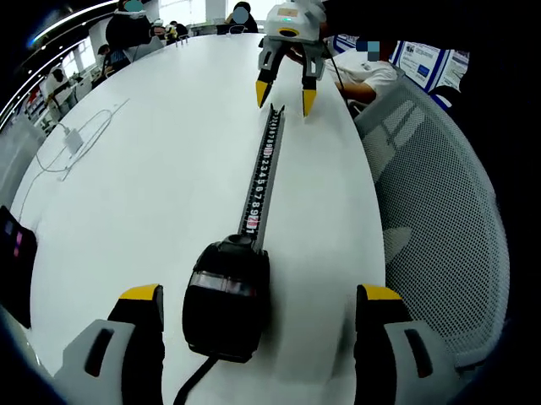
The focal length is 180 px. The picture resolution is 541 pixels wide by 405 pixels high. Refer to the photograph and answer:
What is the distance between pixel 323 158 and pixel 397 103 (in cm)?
20.1

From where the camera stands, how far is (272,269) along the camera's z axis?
0.17 m

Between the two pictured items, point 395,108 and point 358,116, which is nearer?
point 395,108

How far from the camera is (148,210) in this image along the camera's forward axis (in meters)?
0.18

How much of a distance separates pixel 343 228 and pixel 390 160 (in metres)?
0.17

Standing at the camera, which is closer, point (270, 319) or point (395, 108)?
point (270, 319)

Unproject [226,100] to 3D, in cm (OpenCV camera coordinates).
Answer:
(-7.8, -20.9, 31.2)

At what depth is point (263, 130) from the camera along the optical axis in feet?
0.88

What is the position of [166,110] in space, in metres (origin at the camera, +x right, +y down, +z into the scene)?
(-0.203, -0.192, 0.291)

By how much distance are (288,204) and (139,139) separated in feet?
0.92

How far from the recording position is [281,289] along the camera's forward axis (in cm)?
16.0

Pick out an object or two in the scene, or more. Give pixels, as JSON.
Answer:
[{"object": "grey mesh chair", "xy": [439, 210]}]

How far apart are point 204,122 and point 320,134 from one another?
19.8 cm

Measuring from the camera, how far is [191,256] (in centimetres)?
16.6

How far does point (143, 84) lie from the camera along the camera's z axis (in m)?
0.39

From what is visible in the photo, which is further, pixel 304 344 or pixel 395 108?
pixel 395 108

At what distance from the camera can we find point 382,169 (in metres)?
0.26

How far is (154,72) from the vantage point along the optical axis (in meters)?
0.45
